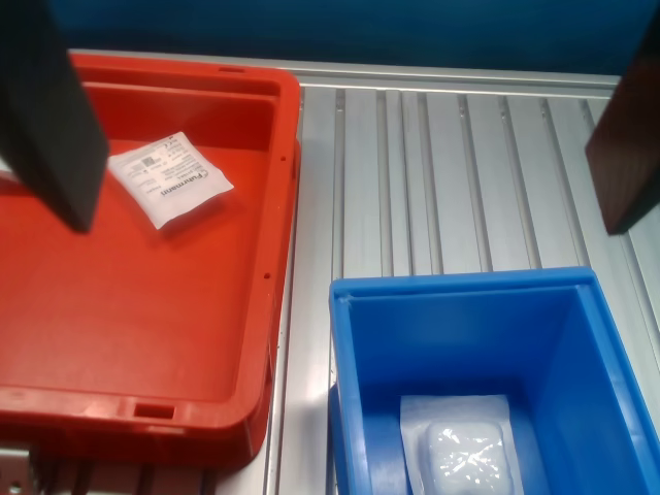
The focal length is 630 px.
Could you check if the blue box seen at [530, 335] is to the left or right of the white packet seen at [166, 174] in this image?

right

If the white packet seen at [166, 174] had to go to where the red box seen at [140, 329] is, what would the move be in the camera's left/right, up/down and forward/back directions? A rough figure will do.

0 inches to the left, then 5 inches down, then 2 inches back

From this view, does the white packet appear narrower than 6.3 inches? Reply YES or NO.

YES

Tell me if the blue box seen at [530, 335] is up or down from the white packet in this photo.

down

